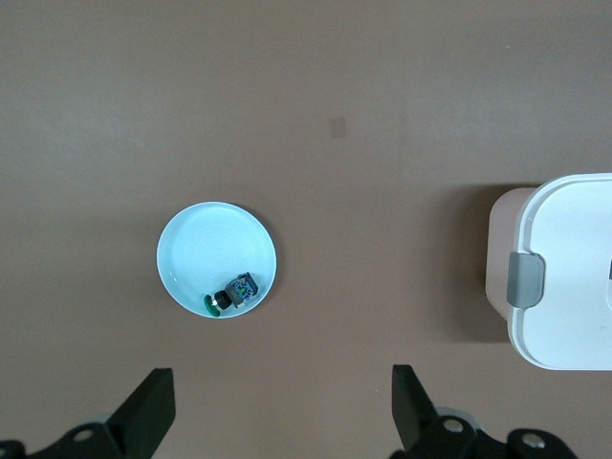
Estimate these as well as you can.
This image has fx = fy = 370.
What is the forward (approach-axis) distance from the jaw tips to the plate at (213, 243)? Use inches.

The plate at (213, 243): 16.3 in.

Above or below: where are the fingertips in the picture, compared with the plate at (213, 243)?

In the picture, the fingertips are below the plate at (213, 243).

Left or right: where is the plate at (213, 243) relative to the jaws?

For the plate at (213, 243), it's left.

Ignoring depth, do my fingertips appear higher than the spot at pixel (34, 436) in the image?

Yes.

